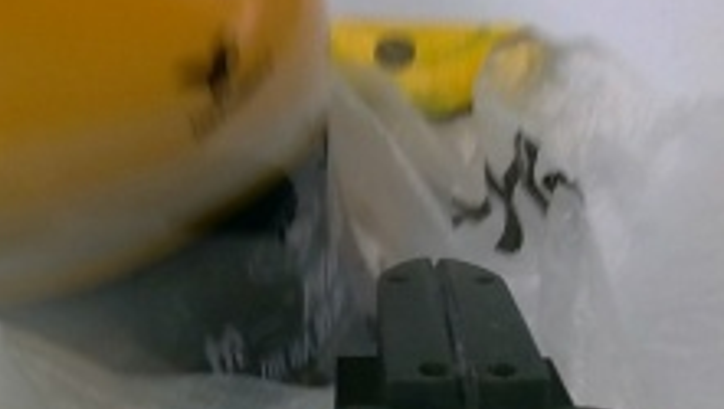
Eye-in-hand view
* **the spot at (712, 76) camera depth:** 21.4 centimetres.
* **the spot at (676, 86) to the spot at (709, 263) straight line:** 6.3 centimetres.
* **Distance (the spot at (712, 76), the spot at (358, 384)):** 17.6 centimetres.
